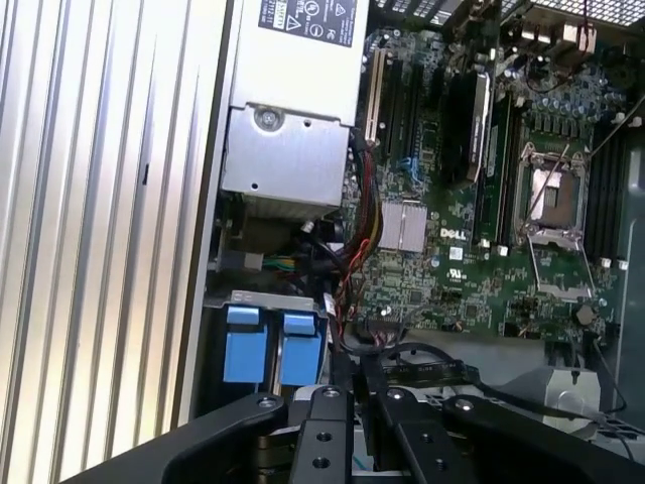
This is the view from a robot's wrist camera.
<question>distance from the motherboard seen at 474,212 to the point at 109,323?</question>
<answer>35 cm</answer>
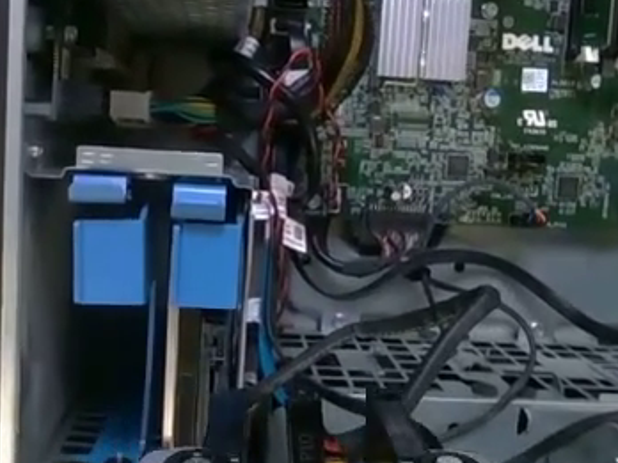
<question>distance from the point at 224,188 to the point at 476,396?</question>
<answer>15 cm</answer>
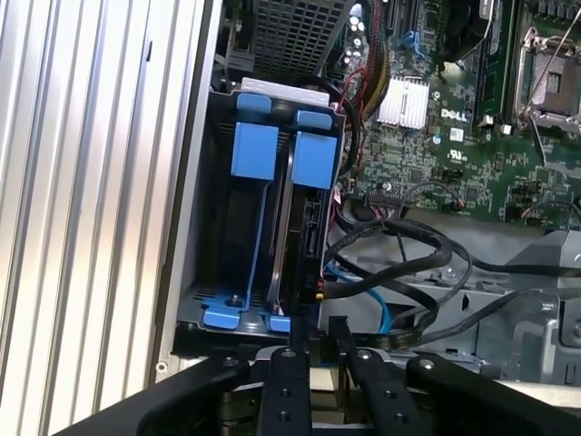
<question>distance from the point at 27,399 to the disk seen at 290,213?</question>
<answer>29 cm</answer>
